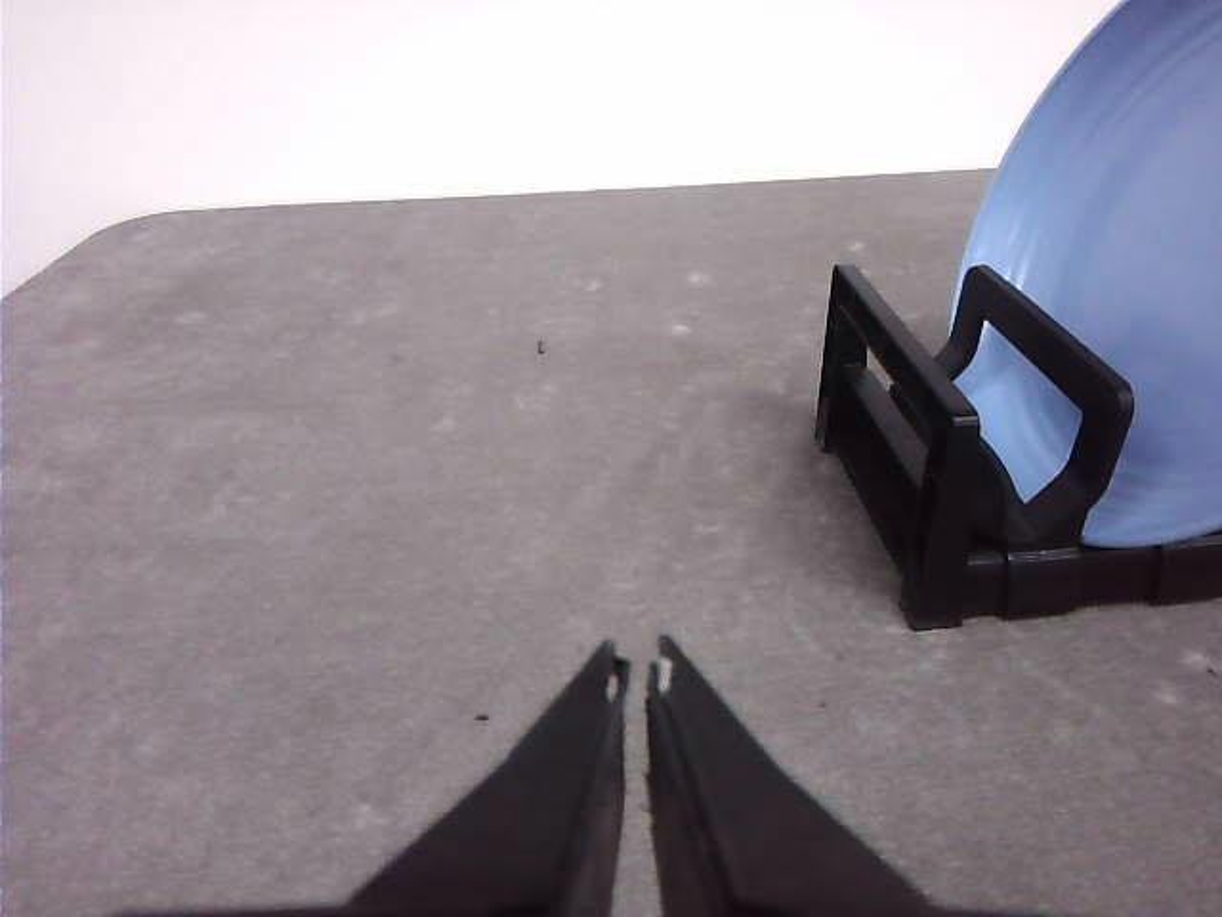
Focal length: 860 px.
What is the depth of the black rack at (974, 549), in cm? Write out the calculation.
Actual size: about 12.2 cm
Opposite edges: (997, 276), (1032, 616)
Size in the image = sqrt((1032 - 997)^2 + (616 - 276)^2) = 342 px
Distance = focal length * actual size / size in the image = 860 * 12.2 / 342 = 30.7 cm
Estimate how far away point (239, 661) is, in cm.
27.9
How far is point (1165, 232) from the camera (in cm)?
30.5
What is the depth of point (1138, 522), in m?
0.267
